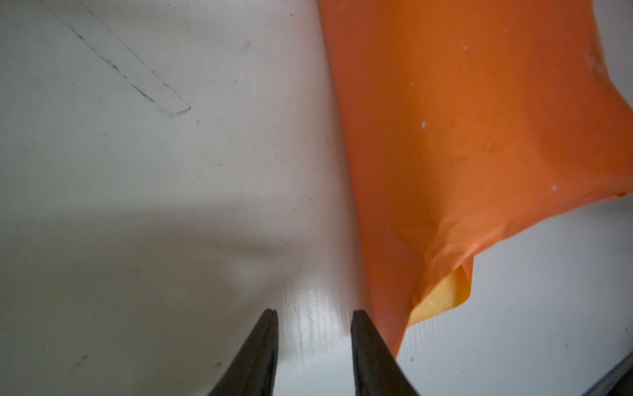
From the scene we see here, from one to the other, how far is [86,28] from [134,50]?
20 mm

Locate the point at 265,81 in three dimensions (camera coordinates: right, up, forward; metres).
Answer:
(-0.030, 0.066, 0.133)

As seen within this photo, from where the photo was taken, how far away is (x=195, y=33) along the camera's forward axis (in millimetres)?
121

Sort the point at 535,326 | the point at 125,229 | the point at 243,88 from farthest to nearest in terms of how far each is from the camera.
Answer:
the point at 535,326, the point at 243,88, the point at 125,229

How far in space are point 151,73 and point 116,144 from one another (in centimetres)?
3.8

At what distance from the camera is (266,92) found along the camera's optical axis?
5.20 inches

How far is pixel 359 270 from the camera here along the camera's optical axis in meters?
0.145

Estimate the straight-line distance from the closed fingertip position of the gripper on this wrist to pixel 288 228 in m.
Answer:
0.052

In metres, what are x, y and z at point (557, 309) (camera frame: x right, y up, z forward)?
(0.245, -0.105, 0.222)

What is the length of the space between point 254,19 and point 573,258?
0.377 metres

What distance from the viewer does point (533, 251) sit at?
0.216 m

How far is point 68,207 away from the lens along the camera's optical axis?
0.096m

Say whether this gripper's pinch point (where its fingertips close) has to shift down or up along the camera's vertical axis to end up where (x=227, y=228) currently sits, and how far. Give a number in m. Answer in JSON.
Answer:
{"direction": "up", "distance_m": 0.035}

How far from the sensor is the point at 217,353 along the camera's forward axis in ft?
0.368

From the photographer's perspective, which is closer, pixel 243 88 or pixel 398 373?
pixel 398 373

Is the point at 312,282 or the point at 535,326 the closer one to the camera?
the point at 312,282

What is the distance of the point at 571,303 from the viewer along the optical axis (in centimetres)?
23.2

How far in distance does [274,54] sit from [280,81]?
1.6 centimetres

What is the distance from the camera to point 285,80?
0.137 metres

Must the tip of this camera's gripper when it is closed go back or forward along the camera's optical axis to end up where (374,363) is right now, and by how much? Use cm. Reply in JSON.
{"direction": "back", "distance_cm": 3.0}

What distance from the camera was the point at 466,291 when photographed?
17.4cm

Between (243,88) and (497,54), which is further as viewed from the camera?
(243,88)

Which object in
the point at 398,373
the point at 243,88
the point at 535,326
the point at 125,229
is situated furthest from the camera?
the point at 535,326

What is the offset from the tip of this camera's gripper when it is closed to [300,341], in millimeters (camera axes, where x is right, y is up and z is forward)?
(-8, -26, 33)

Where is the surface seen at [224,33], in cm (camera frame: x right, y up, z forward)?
(-5.2, 8.9, 12.7)

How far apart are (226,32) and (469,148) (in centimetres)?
13.8

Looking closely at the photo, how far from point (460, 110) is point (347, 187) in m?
0.078
